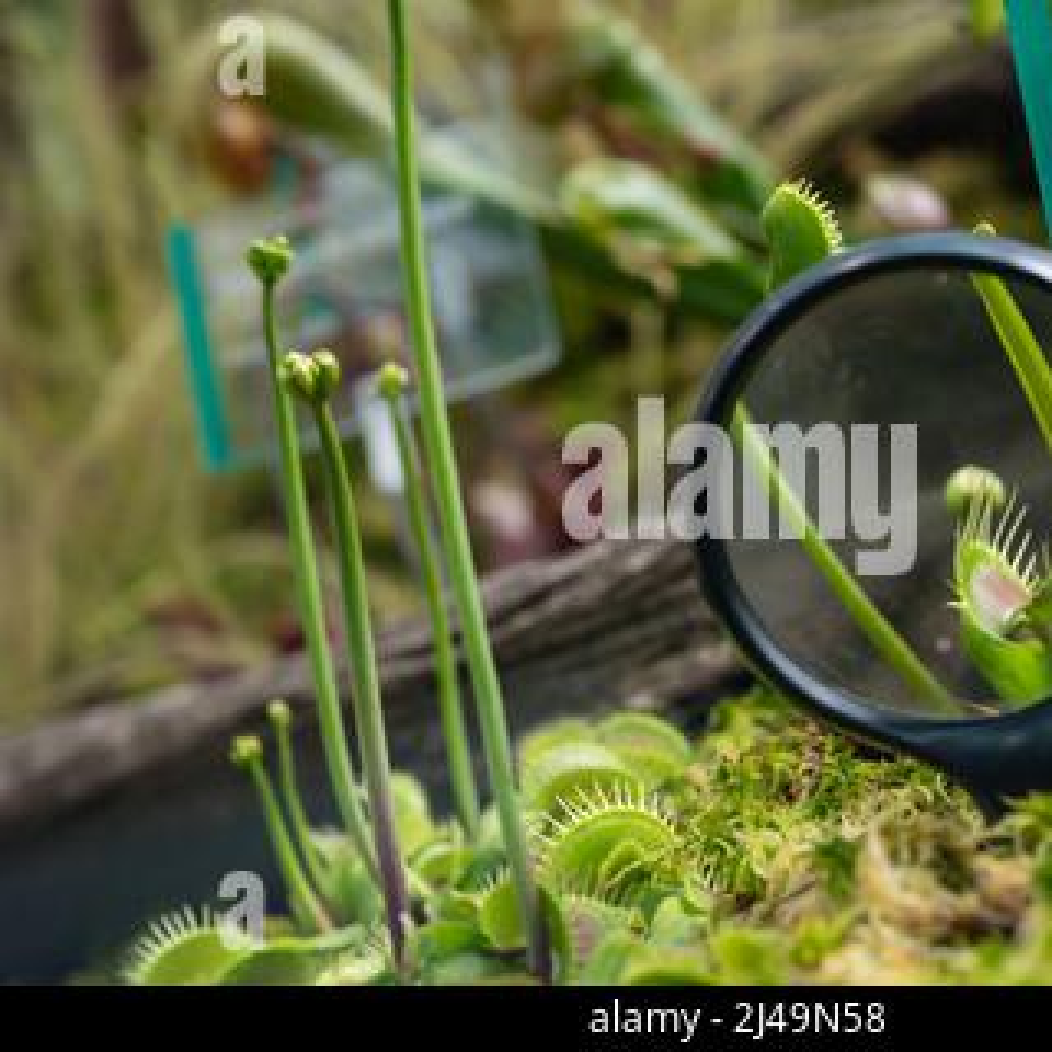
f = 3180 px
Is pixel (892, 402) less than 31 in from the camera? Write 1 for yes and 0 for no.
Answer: 1
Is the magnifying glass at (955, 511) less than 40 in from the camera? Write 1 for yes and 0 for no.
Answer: 1
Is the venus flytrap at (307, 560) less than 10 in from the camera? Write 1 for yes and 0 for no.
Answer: 0
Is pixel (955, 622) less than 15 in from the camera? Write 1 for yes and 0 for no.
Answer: 0
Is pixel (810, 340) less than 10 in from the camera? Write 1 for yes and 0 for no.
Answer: 0
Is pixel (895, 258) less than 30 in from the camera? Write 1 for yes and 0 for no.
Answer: 1
